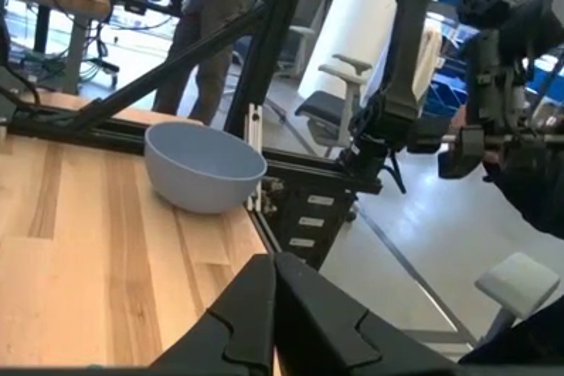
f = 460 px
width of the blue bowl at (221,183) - 0.131 meters
